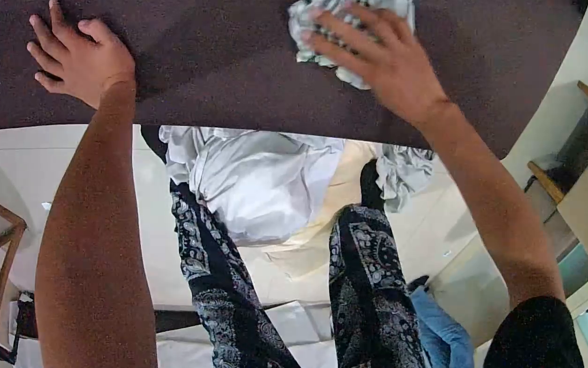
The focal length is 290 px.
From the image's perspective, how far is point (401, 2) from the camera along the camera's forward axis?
25.5 cm

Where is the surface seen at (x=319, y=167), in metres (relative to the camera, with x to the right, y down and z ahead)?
(0.056, -0.036, 0.639)

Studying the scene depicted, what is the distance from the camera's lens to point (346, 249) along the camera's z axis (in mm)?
789

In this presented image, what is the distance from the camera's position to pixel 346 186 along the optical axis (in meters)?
0.767

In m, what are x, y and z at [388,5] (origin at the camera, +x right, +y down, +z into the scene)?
(0.097, -0.200, 0.262)

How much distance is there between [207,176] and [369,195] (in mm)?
510

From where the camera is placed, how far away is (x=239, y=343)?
1.550ft

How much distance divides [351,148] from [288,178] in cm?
18.4

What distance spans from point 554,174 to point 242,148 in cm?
129.3

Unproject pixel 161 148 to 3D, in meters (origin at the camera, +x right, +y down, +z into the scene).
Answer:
(-0.319, -0.084, 0.631)

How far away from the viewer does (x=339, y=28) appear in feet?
0.896

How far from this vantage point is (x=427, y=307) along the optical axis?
1.411m

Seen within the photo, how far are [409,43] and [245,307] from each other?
1.741ft

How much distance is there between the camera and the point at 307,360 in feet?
4.245

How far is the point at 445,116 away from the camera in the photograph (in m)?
0.282

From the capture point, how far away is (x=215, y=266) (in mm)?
581
